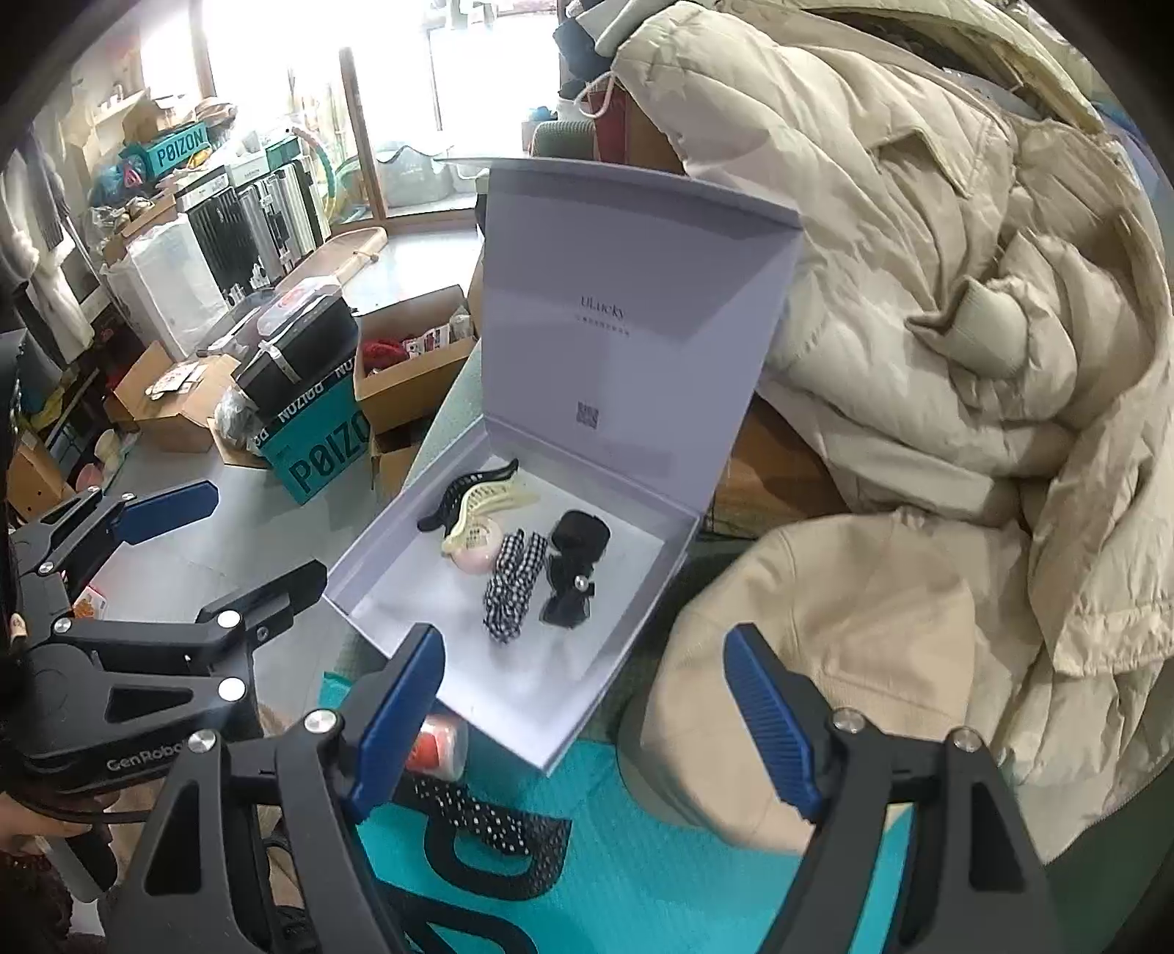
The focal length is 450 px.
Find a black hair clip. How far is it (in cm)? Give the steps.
Pixel: (580, 538)
Edge pixels: (556, 625), (586, 514)
Size in the image = √((586 - 556)² + (625 - 514)²) = 115 px
Physical size ≈ 9.3 cm
Distance from the camera = focal length × physical size / size in the image = 450 × 9.3 / 115 = 36.4 cm
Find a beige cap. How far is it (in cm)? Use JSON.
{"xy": [862, 607], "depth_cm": 24.8}
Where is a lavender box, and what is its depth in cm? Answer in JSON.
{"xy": [637, 289], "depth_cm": 25.8}
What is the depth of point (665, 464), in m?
0.342
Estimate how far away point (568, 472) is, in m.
0.405
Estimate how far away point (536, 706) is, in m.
0.323
